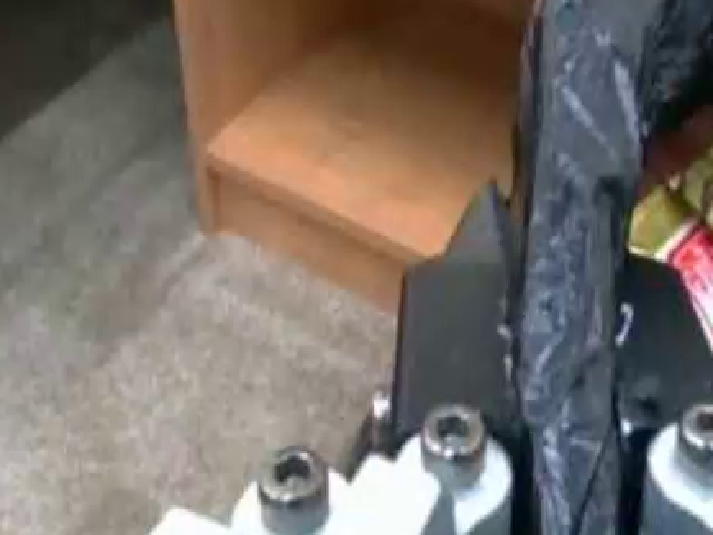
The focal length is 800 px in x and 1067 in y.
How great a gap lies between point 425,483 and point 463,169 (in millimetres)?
574

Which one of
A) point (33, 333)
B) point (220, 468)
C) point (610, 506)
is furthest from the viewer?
point (33, 333)

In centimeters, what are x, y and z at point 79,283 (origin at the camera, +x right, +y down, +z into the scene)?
(-22.1, 0.9, 67.8)

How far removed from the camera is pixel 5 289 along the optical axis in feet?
2.211

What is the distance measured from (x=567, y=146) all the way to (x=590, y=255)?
1.1 centimetres

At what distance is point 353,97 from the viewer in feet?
2.342

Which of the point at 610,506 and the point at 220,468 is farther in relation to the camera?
the point at 220,468

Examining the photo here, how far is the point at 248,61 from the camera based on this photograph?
0.687m

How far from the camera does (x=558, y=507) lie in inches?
3.57

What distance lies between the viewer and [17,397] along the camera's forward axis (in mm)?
605

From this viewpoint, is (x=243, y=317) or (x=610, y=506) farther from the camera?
(x=243, y=317)

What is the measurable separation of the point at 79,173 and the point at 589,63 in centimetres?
72.2

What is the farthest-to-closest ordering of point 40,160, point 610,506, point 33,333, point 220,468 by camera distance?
point 40,160, point 33,333, point 220,468, point 610,506

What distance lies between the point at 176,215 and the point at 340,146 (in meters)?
0.161

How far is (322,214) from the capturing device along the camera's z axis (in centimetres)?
63.1

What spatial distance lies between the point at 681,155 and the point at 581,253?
0.081 m

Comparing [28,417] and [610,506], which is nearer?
[610,506]

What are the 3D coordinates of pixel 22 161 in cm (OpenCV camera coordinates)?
(-30.6, -7.4, 77.8)

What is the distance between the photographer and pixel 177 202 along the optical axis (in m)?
0.738

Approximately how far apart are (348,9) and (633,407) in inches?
28.67

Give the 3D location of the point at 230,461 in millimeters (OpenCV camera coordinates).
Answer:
(-84, 100, 565)

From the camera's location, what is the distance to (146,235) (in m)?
0.710

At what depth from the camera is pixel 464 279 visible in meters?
0.121
